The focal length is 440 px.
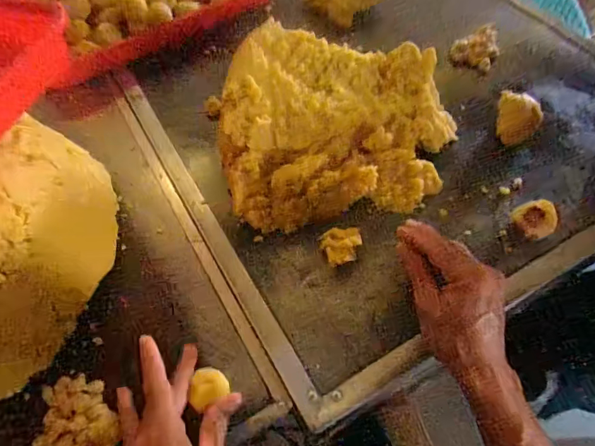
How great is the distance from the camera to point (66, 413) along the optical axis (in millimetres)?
387

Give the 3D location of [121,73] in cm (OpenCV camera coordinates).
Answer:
(-25.0, -21.3, 62.1)

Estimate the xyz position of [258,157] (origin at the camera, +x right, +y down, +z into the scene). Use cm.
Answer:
(-4.2, -7.0, 46.9)

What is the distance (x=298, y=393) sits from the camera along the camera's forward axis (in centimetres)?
39.5

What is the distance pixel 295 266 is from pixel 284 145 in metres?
0.134

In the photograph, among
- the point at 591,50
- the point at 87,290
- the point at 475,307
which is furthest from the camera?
the point at 591,50

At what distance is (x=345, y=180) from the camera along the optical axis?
1.588 feet

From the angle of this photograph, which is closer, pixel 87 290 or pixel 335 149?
pixel 87 290

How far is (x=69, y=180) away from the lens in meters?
0.430

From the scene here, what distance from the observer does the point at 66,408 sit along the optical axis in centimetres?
39.1

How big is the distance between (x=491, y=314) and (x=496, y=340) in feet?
0.073

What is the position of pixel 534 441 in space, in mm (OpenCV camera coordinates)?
(187, 172, 343)

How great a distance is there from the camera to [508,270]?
459 mm

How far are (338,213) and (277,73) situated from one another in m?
0.165

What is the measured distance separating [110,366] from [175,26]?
0.481m

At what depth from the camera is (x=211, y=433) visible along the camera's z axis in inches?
14.24

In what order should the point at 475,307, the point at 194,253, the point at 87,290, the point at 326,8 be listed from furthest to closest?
1. the point at 326,8
2. the point at 194,253
3. the point at 87,290
4. the point at 475,307

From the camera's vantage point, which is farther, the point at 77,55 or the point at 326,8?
the point at 326,8

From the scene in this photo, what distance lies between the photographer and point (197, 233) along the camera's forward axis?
49.0 centimetres

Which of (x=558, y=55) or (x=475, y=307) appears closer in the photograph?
(x=475, y=307)

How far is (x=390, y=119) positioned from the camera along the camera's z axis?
19.91 inches

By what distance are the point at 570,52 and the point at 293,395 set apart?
593 mm

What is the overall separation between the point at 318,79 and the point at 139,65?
0.947ft
